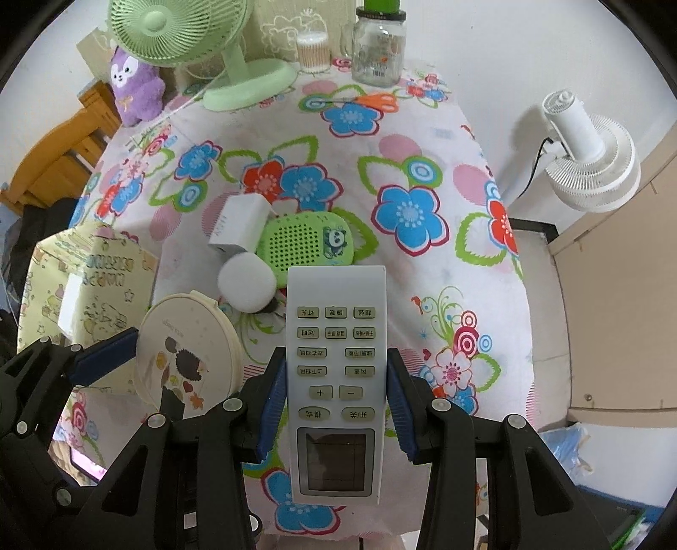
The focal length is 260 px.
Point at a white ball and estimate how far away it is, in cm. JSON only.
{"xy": [248, 284], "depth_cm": 21.1}
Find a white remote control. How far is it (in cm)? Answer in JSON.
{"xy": [337, 381], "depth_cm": 10.7}
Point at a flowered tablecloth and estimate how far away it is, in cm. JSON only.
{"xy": [423, 140], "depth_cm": 28.4}
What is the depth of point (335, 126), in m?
0.294
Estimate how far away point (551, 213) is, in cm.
85.7
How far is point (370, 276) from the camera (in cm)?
11.4
